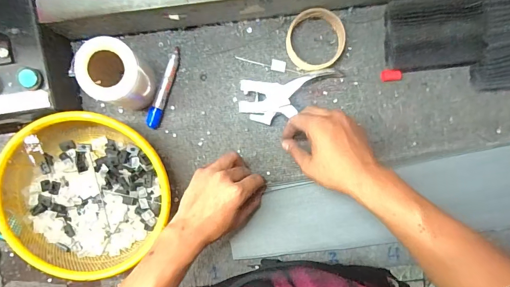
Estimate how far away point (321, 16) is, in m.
0.499
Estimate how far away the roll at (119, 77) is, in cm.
47.9
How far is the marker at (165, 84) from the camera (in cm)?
52.1
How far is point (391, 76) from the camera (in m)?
0.517
